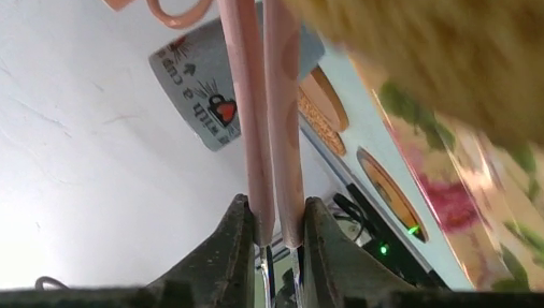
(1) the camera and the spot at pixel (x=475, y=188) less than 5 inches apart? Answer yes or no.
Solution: no
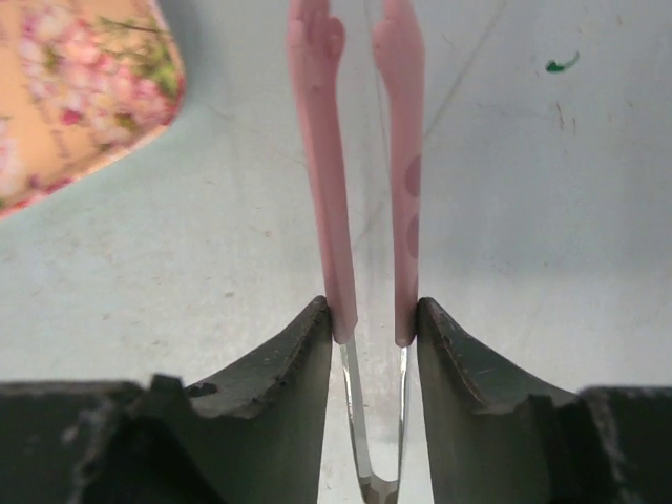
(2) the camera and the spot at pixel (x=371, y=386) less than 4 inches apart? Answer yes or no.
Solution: no
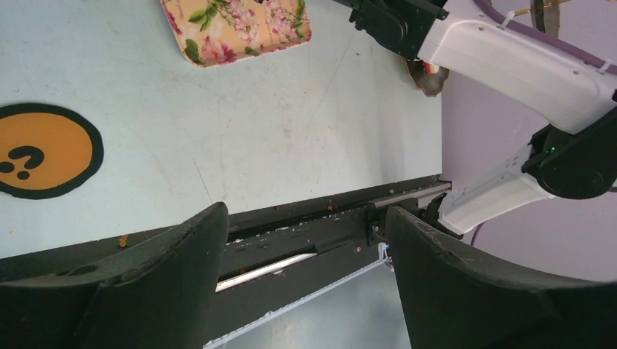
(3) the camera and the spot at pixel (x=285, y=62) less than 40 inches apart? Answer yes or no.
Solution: yes
